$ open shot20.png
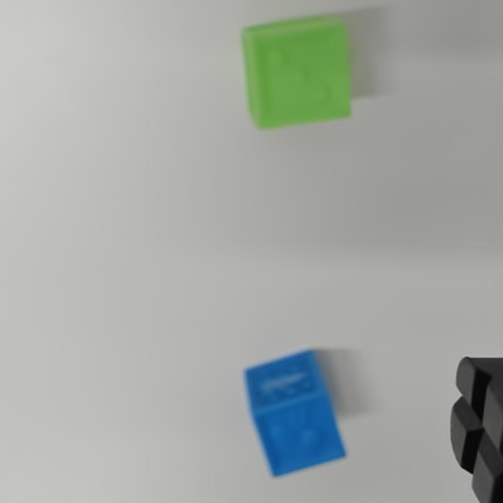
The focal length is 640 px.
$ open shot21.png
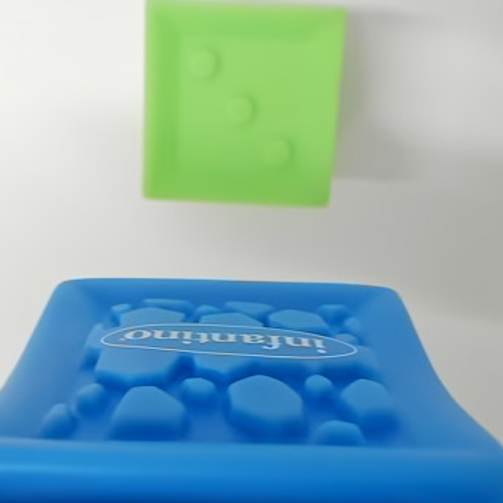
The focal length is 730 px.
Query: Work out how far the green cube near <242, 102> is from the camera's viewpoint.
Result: 203 mm
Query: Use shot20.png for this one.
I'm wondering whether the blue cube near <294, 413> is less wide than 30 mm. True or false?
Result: false
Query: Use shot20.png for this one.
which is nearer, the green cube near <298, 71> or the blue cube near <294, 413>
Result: the green cube
